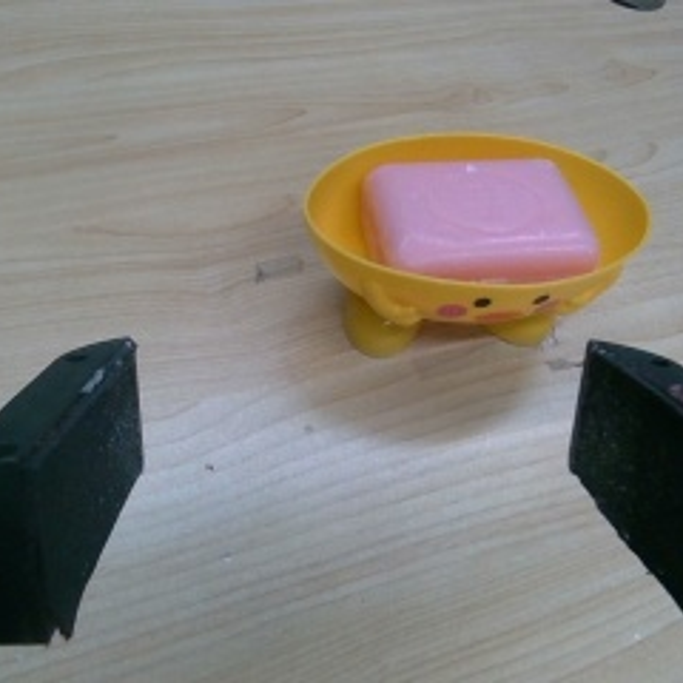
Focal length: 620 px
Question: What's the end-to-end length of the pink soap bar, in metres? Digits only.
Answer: 0.077

